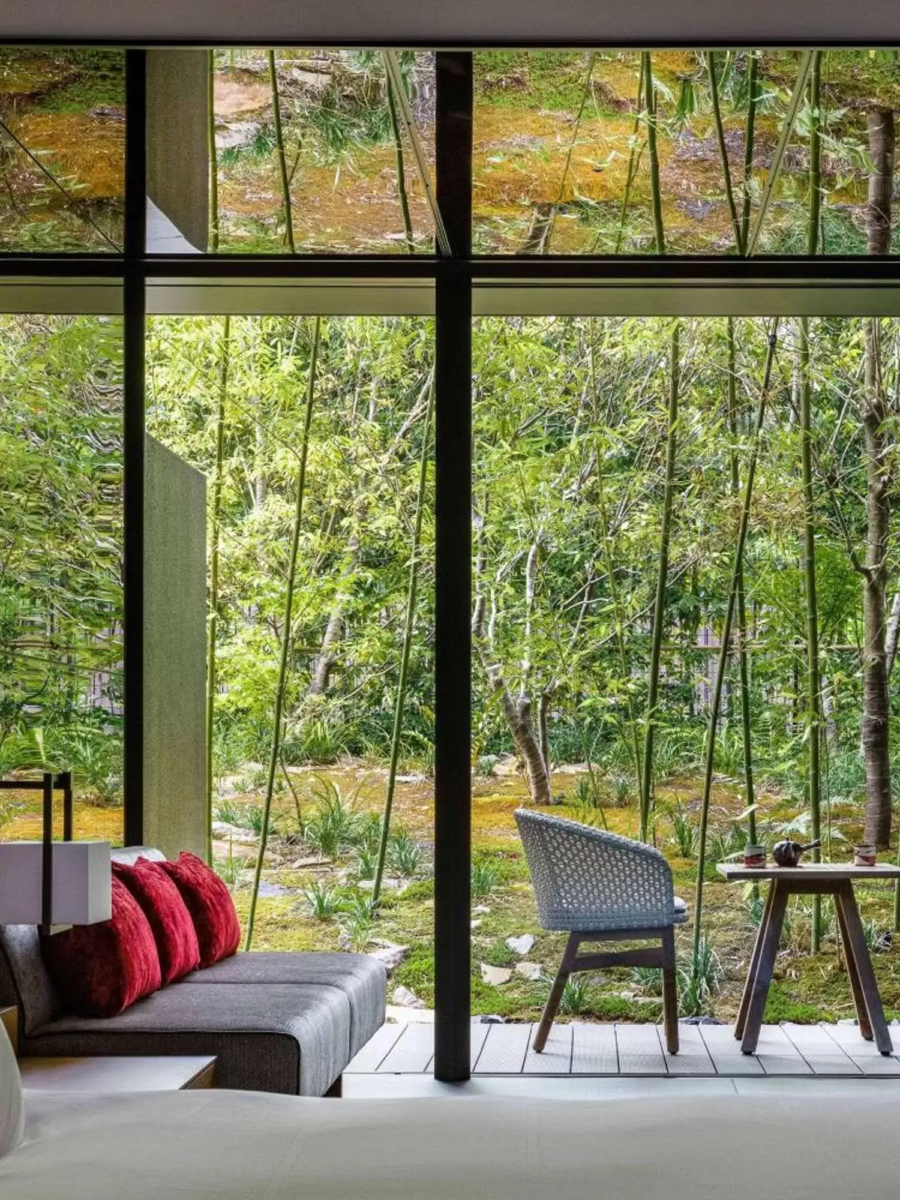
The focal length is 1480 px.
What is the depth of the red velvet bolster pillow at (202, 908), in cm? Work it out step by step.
Edge pixels: (183, 851), (225, 959)
Physical size ≈ 36.5 cm
Apparent size = √((225 - 183)² + (959 - 851)²) = 116 px
Distance from the camera = focal length × physical size / apparent size = 1480 × 36.5 / 116 = 465.7 cm
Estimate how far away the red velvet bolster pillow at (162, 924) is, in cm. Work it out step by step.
Edge pixels: (137, 859), (187, 974)
Physical size ≈ 36.0 cm
Apparent size = √((187 - 137)² + (974 - 859)²) = 125 px
Distance from the camera = focal length × physical size / apparent size = 1480 × 36.0 / 125 = 426.2 cm
